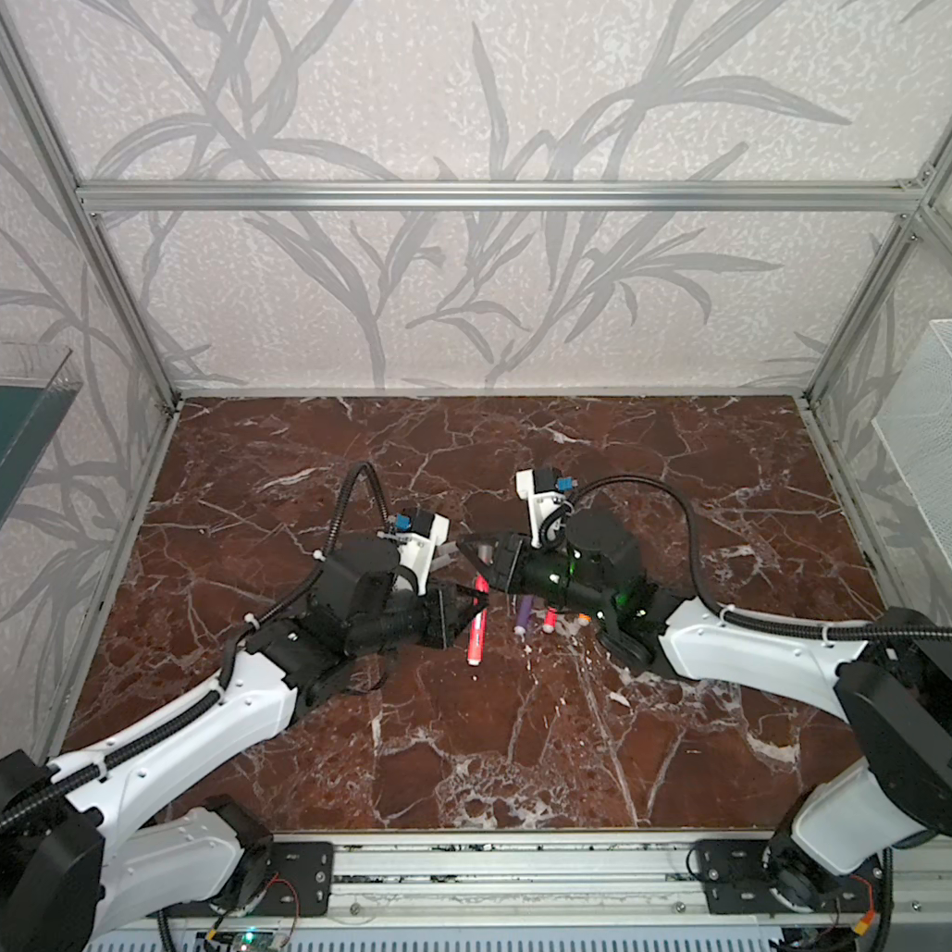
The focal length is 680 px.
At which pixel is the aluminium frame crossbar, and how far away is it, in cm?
(100, 199), 95.5 cm
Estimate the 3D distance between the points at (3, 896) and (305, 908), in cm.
39.3
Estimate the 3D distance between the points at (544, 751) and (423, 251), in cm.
73.6
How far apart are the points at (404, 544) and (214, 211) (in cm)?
61.4
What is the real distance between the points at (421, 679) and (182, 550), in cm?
42.1
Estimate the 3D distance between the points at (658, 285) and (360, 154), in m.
0.516
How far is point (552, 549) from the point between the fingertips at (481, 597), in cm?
10.9
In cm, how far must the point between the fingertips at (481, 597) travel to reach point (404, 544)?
12.7
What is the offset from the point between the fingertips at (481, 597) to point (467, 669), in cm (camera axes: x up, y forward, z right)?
-12.1, 11.5, -1.5
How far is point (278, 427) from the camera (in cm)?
119.2
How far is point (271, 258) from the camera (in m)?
1.063
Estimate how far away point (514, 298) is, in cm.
113.5
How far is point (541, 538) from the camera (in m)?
0.748
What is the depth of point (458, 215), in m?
1.013
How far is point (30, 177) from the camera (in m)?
0.898
